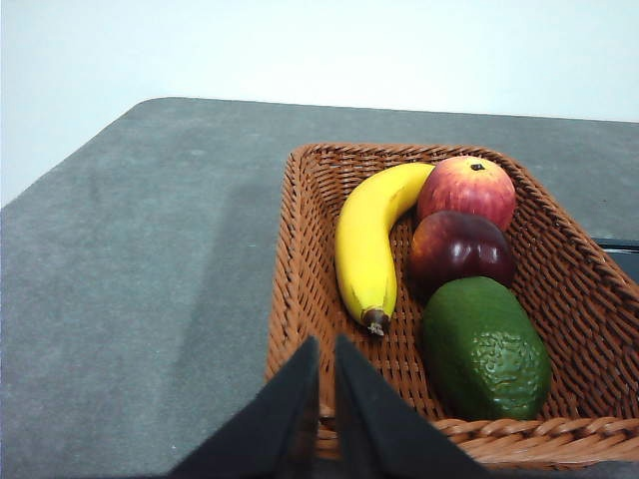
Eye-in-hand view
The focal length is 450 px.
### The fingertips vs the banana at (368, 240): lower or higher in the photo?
lower

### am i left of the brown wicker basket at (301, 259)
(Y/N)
N

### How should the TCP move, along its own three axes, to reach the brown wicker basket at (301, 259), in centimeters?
left by 1.5 cm, down by 2.7 cm, forward by 12.4 cm

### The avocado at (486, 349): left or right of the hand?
right

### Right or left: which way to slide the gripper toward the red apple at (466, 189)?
right

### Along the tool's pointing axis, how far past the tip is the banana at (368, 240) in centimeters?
~17.2 cm

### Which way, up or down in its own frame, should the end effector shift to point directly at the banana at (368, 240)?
down

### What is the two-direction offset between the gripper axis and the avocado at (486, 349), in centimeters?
right by 7.2 cm, down by 4.9 cm

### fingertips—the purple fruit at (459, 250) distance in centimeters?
~16.8 cm

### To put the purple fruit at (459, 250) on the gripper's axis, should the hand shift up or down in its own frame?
down

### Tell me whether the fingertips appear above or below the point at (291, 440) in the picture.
above

